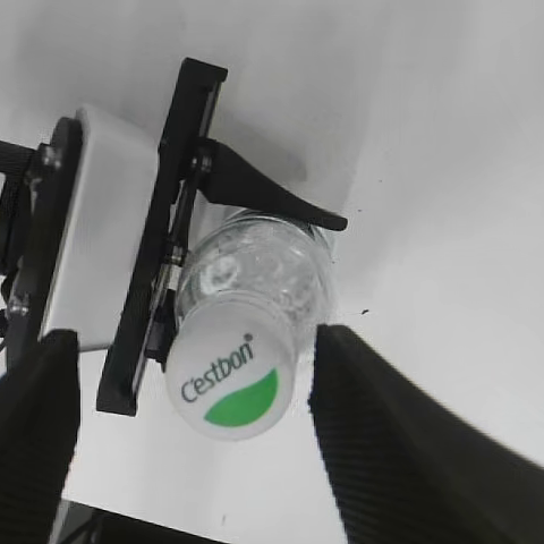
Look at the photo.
To point right at the bottle, I need to shift 0.014 meters to the right and 0.005 meters up.
In the gripper's forward direction, the gap from the tips to the bottle measures 0.022 meters.
The gripper's remaining advance to be level with the white cap is 0.007 meters.
The side-to-side move that centers the gripper on the white cap is 0.008 meters to the right.
